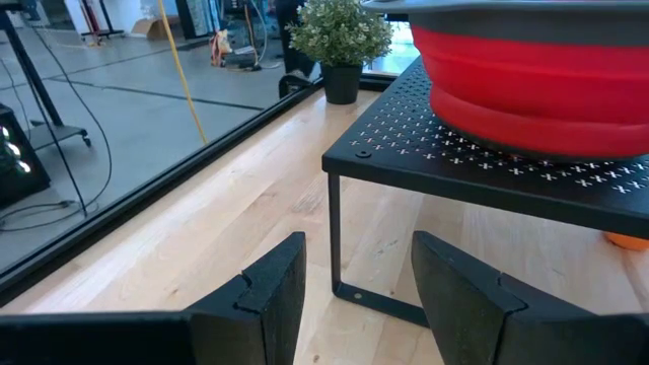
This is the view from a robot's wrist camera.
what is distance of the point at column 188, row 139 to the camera About 255.4 cm.
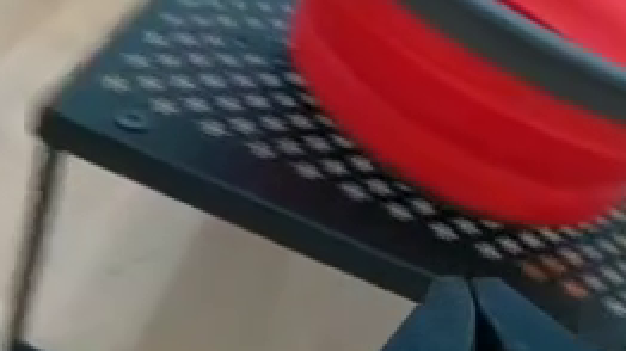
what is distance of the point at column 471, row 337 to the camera About 8.4 cm.
